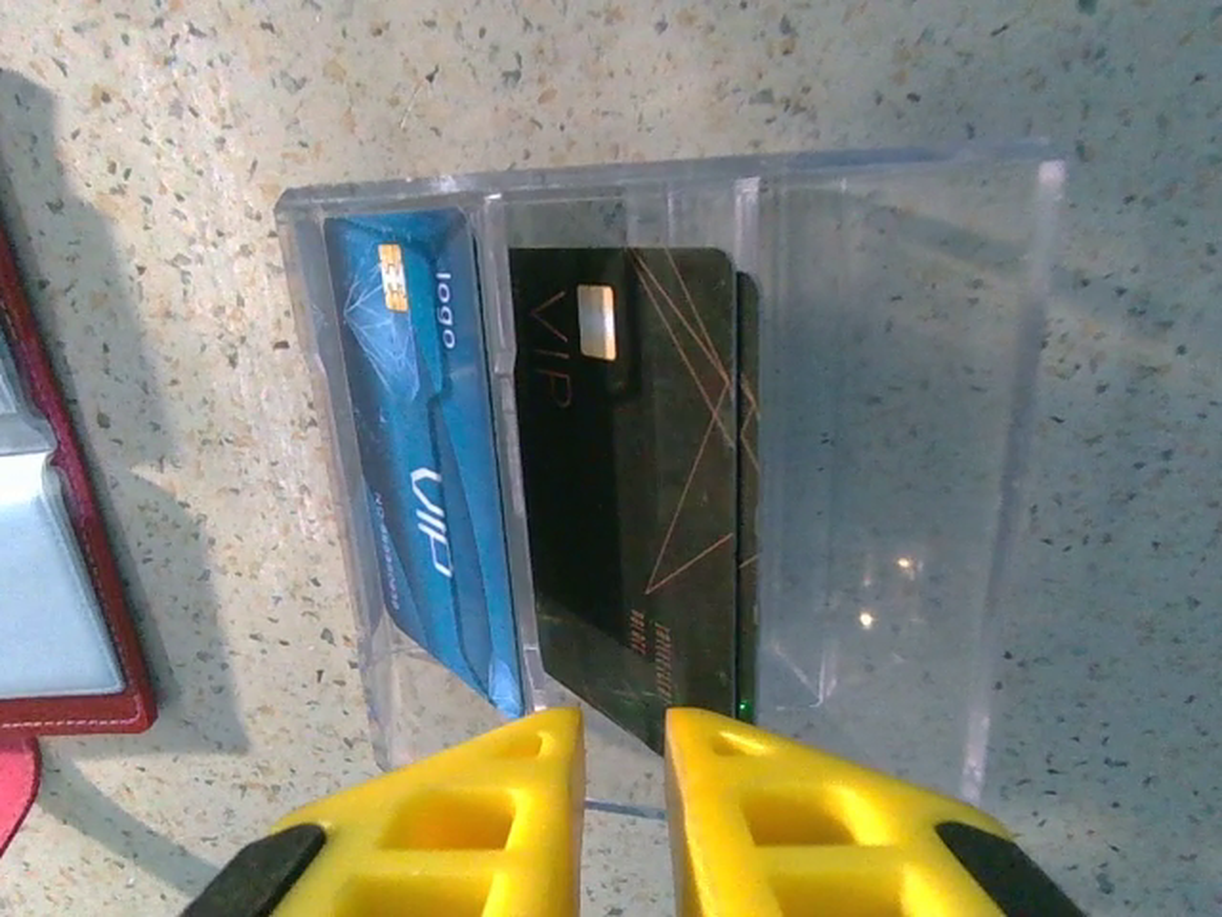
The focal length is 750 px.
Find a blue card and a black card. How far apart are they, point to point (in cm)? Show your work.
Blue card: pixel (430, 497), depth ≈ 13.5 cm
Black card: pixel (631, 497), depth ≈ 11.8 cm
Difference in the image plane ≈ 3.6 cm
Depth difference = 13.5 - 11.8 = 1.7 cm
Total distance = √(difference in the image plane² + depth difference²) = √(3.6² + 1.7²) = 4.0 cm
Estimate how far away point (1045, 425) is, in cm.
15.4
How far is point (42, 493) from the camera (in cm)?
16.5
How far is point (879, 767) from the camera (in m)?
0.185
